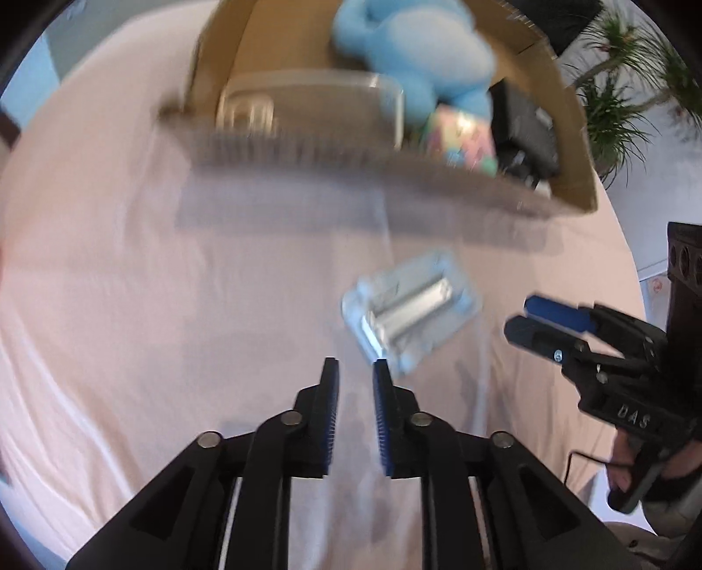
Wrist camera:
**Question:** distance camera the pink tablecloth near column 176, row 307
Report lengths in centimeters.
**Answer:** 15.5cm.

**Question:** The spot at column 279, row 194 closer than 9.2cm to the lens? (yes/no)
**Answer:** no

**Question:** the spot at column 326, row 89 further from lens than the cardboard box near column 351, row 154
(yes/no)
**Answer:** yes

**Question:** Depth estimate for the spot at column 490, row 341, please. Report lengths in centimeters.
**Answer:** Depth: 21.1cm.

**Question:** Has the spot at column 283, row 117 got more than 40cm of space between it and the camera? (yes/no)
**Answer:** no

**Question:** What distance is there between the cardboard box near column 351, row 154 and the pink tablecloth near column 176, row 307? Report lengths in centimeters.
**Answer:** About 15.5cm, straight-line.

